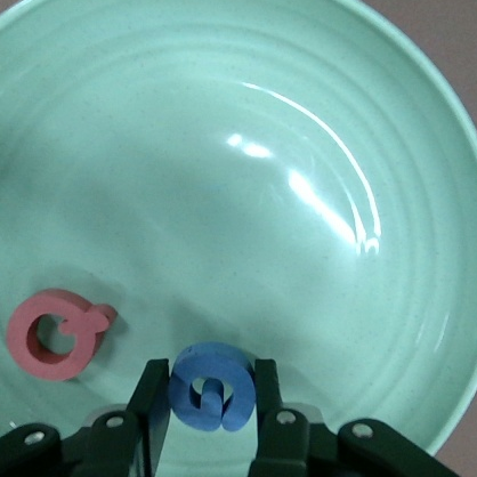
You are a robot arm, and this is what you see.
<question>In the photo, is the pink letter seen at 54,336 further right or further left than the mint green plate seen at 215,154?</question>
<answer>left</answer>
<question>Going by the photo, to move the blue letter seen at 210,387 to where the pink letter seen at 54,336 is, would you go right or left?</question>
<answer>left</answer>
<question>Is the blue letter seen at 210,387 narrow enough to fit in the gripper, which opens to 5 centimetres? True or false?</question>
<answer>true</answer>
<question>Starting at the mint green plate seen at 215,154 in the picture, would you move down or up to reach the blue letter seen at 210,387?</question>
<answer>down</answer>
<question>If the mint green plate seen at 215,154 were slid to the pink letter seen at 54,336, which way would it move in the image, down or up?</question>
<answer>down</answer>
